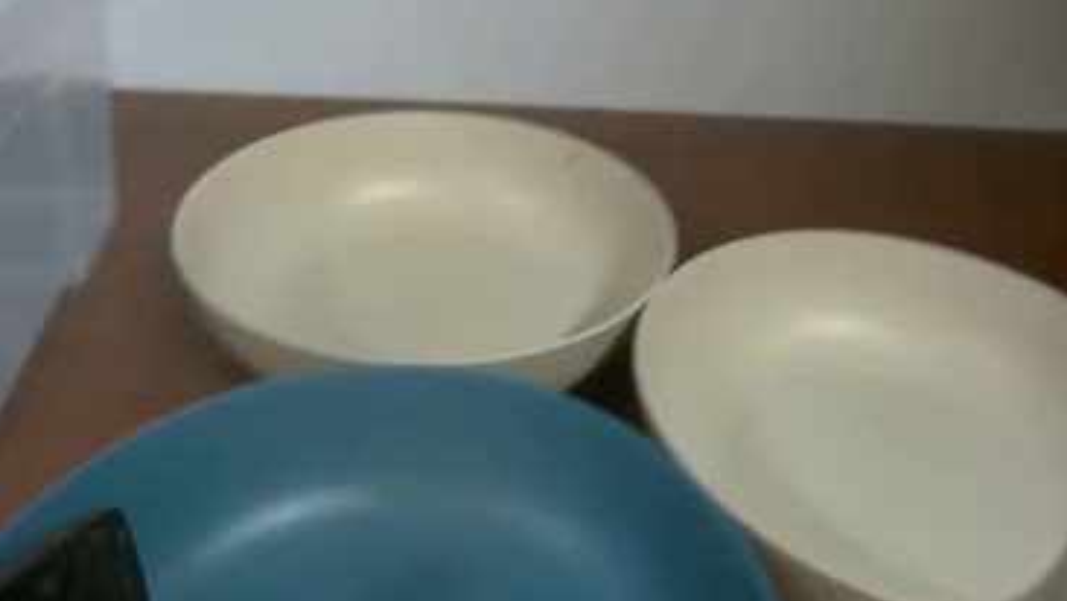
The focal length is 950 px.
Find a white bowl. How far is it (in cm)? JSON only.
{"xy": [400, 240], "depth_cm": 45.7}
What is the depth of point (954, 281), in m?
0.408
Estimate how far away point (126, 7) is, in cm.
56.5
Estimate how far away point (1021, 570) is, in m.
0.322
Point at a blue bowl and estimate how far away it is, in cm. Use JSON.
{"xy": [444, 567], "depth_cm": 28.7}
